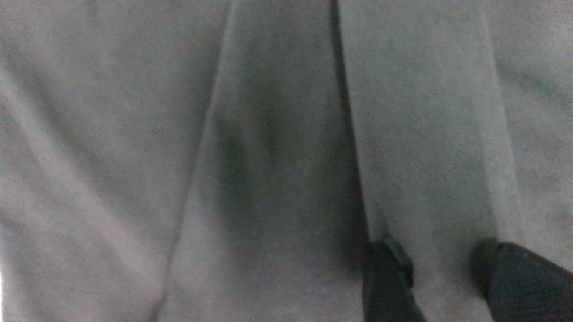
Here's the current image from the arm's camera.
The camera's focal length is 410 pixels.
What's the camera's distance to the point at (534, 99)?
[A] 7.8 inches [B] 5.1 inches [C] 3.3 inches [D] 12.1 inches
B

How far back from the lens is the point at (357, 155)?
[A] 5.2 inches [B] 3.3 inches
A

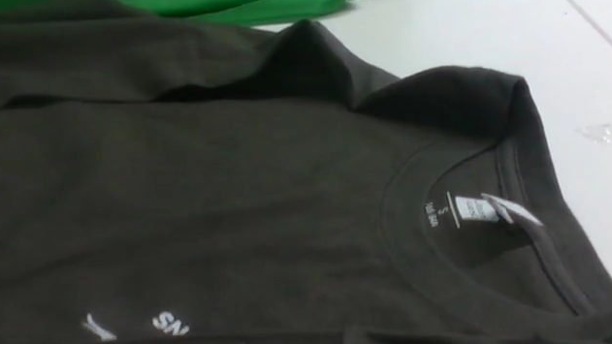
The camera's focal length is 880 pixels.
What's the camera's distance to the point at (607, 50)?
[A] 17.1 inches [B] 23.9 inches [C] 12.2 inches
B

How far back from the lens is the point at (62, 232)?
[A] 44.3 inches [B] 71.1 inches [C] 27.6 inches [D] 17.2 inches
D

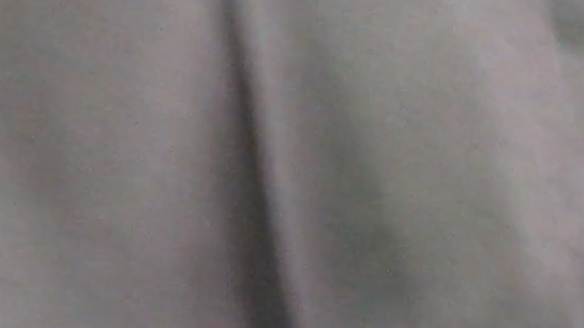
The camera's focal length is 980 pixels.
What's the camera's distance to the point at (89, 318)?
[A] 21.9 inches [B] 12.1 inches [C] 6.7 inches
C

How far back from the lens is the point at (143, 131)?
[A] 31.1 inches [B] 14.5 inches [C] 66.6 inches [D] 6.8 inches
D

